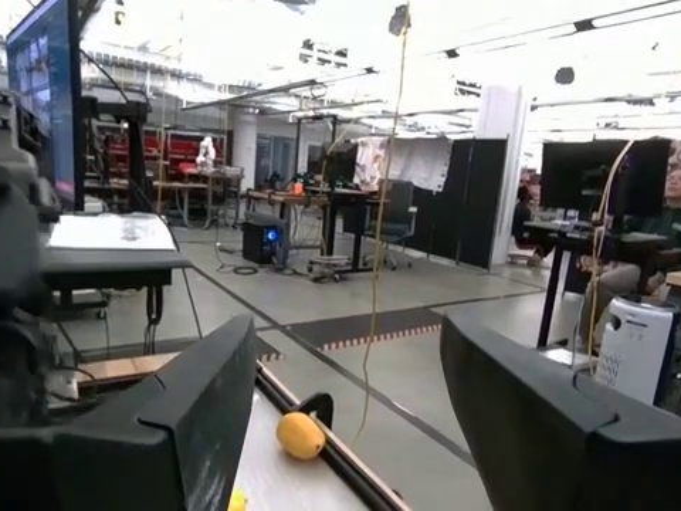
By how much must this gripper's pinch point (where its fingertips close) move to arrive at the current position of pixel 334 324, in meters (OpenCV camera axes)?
(-0.057, 0.496, 3.365)

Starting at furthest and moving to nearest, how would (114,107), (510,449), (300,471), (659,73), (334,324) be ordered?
(659,73)
(334,324)
(114,107)
(300,471)
(510,449)

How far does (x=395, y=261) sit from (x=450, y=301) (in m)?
1.33

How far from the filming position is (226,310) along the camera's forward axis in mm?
3510

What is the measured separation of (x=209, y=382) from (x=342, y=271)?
15.636 feet

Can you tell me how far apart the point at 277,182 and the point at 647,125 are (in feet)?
12.90

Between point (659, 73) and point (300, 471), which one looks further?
point (659, 73)

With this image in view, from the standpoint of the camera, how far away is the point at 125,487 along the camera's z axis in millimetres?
46

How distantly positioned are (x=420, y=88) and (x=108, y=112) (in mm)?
4814

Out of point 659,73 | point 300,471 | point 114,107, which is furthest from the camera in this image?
point 659,73

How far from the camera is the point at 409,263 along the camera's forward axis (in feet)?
18.23

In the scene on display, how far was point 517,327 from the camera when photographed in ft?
12.54

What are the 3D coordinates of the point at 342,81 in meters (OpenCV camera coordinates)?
(0.014, -2.002, 5.358)

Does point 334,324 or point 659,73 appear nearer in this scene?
point 334,324

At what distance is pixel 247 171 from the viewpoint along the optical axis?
5.62 meters

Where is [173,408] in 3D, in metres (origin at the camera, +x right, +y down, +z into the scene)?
(-0.023, 0.021, 0.063)

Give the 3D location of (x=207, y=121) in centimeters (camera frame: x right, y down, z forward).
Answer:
(-159.0, -160.0, 543.0)

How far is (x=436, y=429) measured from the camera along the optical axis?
7.374 ft

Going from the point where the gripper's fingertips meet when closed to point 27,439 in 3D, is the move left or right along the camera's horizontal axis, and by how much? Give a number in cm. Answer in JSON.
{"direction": "left", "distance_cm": 2.7}

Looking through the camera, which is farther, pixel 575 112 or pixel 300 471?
pixel 575 112

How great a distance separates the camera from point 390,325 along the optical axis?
356.5cm

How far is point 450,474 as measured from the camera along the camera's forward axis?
191.5cm

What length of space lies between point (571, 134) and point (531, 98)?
0.61 m

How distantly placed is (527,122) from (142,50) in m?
4.20

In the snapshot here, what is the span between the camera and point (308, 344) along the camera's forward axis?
3054mm

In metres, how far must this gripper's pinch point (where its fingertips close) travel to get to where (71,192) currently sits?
1.02

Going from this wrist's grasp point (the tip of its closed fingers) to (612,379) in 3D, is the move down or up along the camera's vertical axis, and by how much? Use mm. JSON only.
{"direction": "down", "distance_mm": 341}
